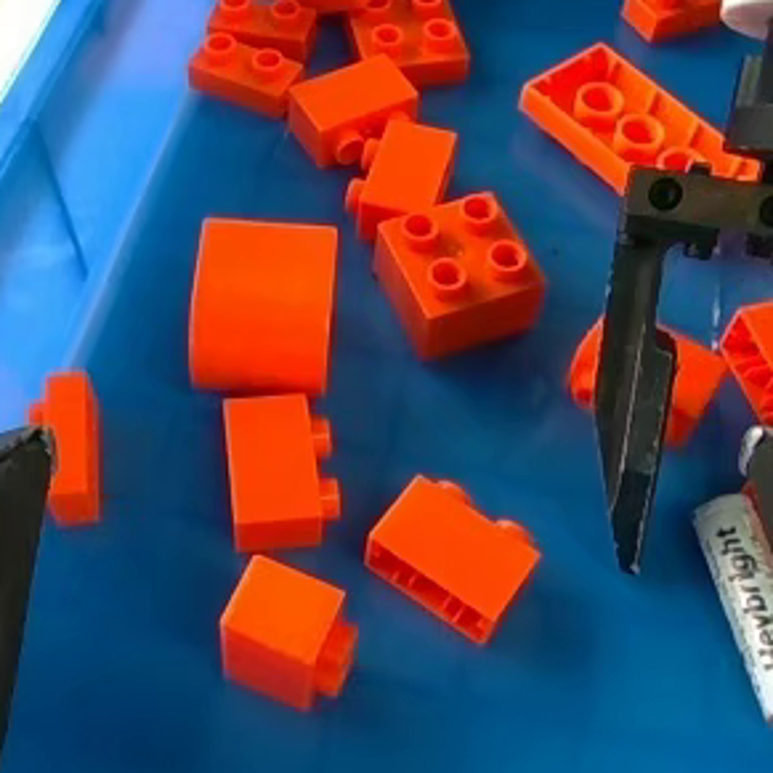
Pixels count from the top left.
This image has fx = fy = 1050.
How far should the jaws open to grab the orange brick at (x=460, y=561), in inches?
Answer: approx. 1.1 in
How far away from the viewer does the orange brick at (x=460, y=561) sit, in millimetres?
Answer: approx. 192 mm
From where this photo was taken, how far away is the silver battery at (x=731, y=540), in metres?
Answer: approx. 0.201 m
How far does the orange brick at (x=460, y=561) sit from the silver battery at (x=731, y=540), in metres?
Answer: approx. 0.054 m
